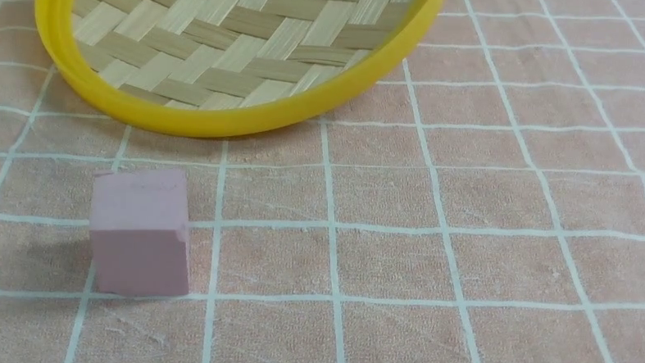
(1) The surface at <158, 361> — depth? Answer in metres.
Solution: approximately 0.255 m
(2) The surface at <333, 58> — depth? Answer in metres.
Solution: approximately 0.386 m
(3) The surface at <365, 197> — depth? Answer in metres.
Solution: approximately 0.334 m
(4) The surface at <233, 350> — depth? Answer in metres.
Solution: approximately 0.261 m
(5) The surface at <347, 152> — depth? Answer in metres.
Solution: approximately 0.361 m
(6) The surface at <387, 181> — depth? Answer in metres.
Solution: approximately 0.345 m
